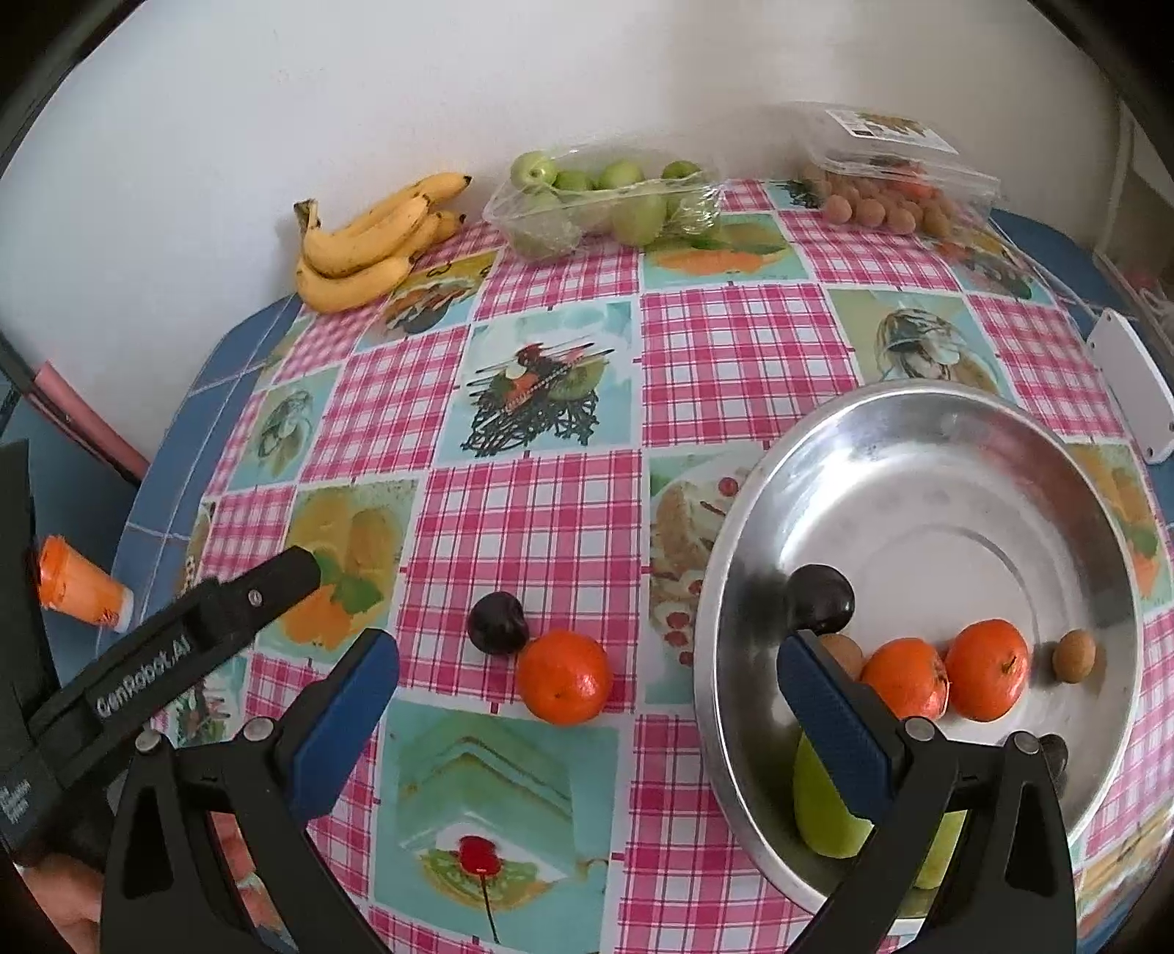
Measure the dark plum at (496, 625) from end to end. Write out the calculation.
Physical size ≈ 2.7 cm
Edges: (487, 594), (506, 656)
Size in the image = √((506 − 487)² + (656 − 594)²) = 65 px
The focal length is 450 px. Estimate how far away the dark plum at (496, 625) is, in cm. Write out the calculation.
Distance from the camera = focal length × physical size / size in the image = 450 × 2.7 / 65 = 18.7 cm
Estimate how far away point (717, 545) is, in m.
0.155
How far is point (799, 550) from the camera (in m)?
0.174
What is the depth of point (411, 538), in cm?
23.2
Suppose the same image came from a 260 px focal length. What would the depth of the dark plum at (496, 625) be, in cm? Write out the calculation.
Distance from the camera = focal length × physical size / size in the image = 260 × 2.7 / 65 = 10.8 cm
